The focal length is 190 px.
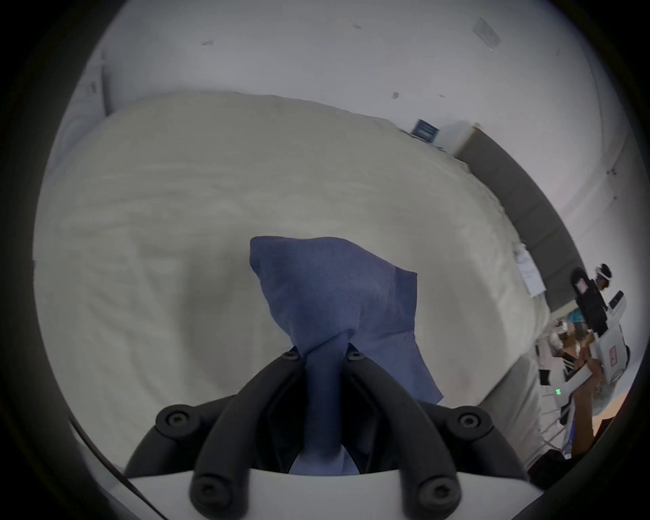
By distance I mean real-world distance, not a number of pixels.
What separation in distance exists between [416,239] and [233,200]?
1.094 feet

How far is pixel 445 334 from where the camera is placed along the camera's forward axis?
264 mm

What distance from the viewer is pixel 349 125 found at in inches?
23.38

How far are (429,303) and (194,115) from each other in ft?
2.48

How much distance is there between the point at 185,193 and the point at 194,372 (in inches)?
9.97

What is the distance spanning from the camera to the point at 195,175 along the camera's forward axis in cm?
25.8

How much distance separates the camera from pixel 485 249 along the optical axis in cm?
46.6

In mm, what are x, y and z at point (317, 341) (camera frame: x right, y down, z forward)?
(-5, 48, 107)

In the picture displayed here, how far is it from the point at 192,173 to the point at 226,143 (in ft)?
0.39

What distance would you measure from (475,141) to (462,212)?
857mm

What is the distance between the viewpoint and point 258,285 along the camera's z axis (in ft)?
0.70

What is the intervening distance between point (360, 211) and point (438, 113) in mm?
1160

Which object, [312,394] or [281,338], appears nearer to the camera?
[312,394]

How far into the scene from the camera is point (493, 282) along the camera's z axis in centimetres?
40.4

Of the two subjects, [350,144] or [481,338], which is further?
[350,144]

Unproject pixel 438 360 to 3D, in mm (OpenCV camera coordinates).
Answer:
(173, 153, 236)

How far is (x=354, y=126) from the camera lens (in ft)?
2.00

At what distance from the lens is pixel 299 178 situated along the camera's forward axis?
0.33 m

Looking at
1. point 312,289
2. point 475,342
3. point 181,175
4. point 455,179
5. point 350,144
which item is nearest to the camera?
point 312,289

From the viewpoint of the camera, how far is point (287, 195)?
0.29 m

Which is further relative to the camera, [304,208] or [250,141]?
[250,141]

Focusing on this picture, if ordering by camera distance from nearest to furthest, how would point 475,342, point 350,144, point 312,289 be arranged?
point 312,289
point 475,342
point 350,144

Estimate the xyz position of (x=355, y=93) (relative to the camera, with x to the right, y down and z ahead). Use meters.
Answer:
(0.154, -0.862, 0.736)
